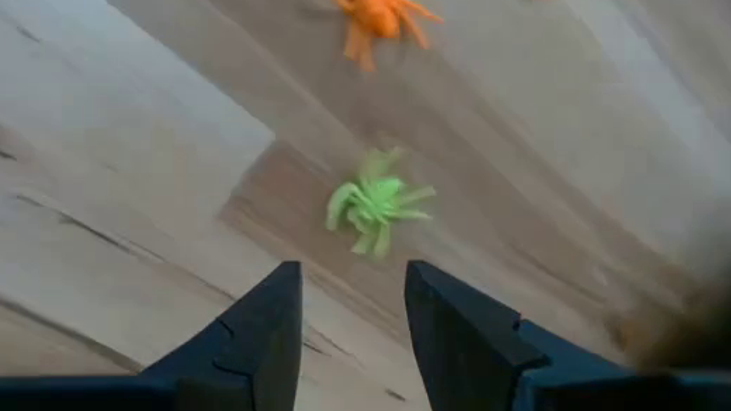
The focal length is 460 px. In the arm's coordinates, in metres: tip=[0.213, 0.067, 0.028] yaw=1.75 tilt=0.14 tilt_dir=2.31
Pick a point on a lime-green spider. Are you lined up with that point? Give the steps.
Lime-green spider: pixel (370, 200)
Where the gripper would land: (333, 220)
Gap right in the image ≈ 0.012 m
Gap up in the image ≈ 0.007 m
Image right, in the arm's axes = (cos(yaw), sin(yaw)) = (cos(1.75), sin(1.75)) = (-0.178, 0.984)
Image up, in the arm's axes = (-sin(yaw), cos(yaw)) = (-0.984, -0.178)
Move = gap right × image right + gap up × image up = 0.012 × (-0.178, 0.984) + 0.007 × (-0.984, -0.178) = (-0.009, 0.011) m
Goal = tip + move = (0.213, 0.067) + (-0.009, 0.011) = (0.204, 0.078) m
Length of the move = √((-0.009)² + 0.011²) = 0.014 m
Lined up (within 0.02 m)? 0.014 < 0.02, so yes
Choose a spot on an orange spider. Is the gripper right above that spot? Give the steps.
Orange spider: pixel (370, 2)
Where the gripper would land: (333, 220)
Gap right in the image ≈ 0.010 m
Gap up in the image ≈ 0.067 m
Image right, in the arm's axes = (cos(yaw), sin(yaw)) = (cos(1.75), sin(1.75)) = (-0.178, 0.984)
Image up, in the arm's axes = (-sin(yaw), cos(yaw)) = (-0.984, -0.178)
Move = gap right × image right + gap up × image up = 0.010 × (-0.178, 0.984) + 0.067 × (-0.984, -0.178) = (-0.068, -0.002) m
Goal = tip + move = (0.213, 0.067) + (-0.068, -0.002) = (0.145, 0.065) m
Length of the move = √((-0.068)² + (-0.002)²) = 0.068 m
Lined up (within 0.02 m)? 0.068 ≥ 0.02, so no
